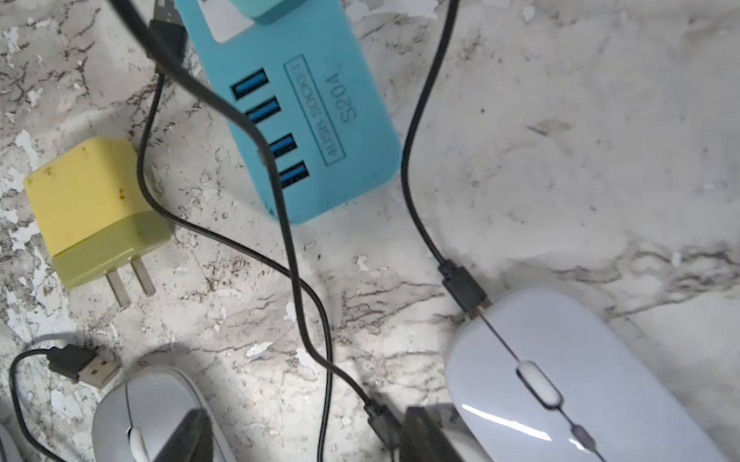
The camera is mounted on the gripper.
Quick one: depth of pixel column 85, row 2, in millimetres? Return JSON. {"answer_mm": 150}
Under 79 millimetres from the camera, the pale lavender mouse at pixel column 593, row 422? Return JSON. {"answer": false}
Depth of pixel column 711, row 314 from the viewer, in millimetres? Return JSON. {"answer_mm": 169}
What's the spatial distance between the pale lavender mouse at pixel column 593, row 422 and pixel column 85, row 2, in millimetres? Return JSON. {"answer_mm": 246}
